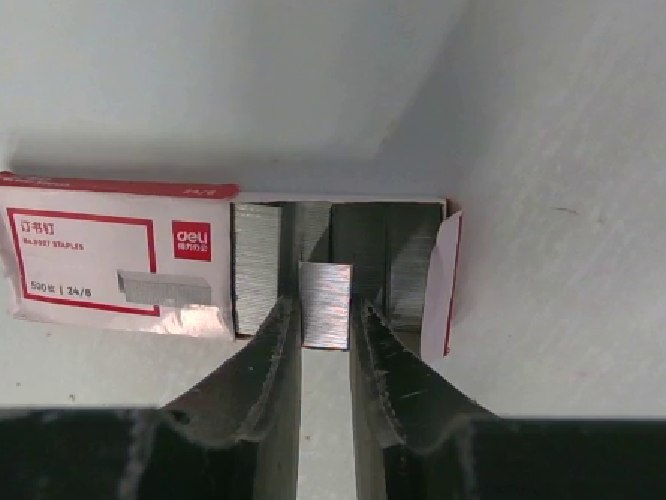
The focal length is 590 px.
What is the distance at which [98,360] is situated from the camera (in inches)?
7.03

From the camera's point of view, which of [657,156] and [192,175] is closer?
[657,156]

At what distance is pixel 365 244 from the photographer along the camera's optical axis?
0.472 feet

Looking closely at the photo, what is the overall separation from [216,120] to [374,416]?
0.095 m

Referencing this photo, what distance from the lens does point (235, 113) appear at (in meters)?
0.145

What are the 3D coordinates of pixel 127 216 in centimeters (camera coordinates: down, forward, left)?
(-0.9, 14.8, 5.2)

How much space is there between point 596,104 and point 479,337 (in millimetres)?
63

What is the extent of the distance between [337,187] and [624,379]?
0.290ft

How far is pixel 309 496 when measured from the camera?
0.595 ft

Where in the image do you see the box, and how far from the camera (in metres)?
[101,262], 0.154 metres

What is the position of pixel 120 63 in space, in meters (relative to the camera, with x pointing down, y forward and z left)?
(-0.047, 0.146, 0.054)

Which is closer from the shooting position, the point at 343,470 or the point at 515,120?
the point at 515,120

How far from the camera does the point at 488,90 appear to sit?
13.2 cm

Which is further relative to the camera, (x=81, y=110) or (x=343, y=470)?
(x=343, y=470)

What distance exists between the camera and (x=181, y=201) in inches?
5.68

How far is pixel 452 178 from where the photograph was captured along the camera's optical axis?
14.1 cm

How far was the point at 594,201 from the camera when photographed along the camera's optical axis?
0.446ft

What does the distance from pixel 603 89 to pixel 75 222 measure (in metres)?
0.132
